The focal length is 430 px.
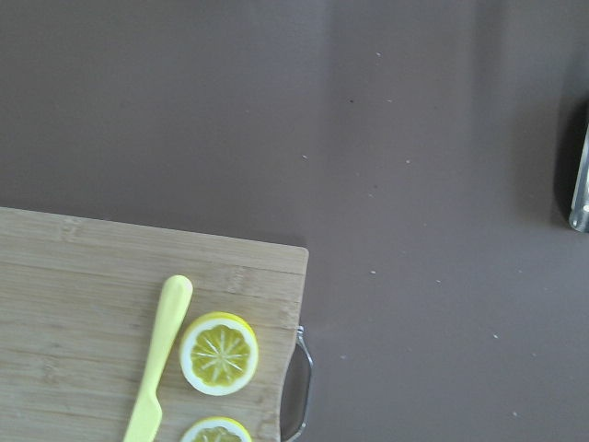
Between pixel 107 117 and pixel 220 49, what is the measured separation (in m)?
0.108

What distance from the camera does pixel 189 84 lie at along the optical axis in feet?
1.140

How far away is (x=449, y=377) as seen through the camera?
0.360 meters

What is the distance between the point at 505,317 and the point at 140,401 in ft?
1.002

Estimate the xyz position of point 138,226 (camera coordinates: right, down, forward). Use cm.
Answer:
(-12.4, 0.6, 33.5)

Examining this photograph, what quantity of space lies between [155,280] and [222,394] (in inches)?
3.99

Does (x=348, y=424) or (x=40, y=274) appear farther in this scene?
(x=348, y=424)

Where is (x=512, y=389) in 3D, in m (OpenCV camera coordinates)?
(0.185, 0.145, 0.362)

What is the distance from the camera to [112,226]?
33.4cm

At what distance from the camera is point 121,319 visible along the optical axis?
335 mm

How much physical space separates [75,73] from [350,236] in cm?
26.0

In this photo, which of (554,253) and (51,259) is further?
(554,253)

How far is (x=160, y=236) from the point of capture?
33.5 cm

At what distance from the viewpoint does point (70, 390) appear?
33.5cm

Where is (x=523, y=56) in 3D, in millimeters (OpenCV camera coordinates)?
(191, -137, 356)

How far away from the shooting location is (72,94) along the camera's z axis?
1.130 ft

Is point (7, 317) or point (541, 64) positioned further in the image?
point (541, 64)

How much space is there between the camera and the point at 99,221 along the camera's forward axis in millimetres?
334

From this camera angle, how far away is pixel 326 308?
355mm

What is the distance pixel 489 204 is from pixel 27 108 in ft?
1.274

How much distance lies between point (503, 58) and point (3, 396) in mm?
489
